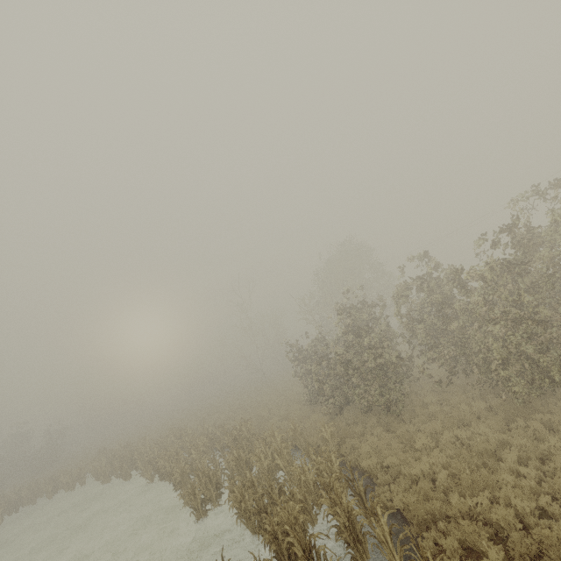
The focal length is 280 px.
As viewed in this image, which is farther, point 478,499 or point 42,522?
point 42,522

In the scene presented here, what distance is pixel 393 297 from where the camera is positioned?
16609 millimetres

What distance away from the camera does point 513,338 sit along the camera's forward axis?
923 centimetres

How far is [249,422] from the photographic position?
1734cm

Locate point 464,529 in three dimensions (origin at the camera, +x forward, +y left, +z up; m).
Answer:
(6.54, -4.28, -5.81)

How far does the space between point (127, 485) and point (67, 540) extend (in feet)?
16.0

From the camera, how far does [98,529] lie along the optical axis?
15.9m

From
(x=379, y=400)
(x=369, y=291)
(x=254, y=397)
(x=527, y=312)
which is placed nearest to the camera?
(x=527, y=312)

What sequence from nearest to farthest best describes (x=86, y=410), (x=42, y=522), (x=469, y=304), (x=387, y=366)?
1. (x=469, y=304)
2. (x=387, y=366)
3. (x=42, y=522)
4. (x=86, y=410)

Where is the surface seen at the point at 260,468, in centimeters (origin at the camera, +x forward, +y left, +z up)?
(1207, 85, -809)

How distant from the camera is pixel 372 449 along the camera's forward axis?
435 inches

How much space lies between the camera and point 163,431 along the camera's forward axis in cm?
3159

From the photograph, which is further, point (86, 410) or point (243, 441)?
point (86, 410)

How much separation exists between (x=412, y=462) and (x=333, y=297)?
90.0 feet

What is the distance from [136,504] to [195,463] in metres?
4.69

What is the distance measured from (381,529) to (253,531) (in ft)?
17.4

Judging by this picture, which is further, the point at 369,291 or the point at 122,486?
the point at 369,291

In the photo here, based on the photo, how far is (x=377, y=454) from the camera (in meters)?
10.7

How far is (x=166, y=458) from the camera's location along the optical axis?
17.0 metres

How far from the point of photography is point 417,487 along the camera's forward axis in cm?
831

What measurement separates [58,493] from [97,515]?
1196 cm

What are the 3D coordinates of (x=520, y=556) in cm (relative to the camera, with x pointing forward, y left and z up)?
(580, -496, -570)
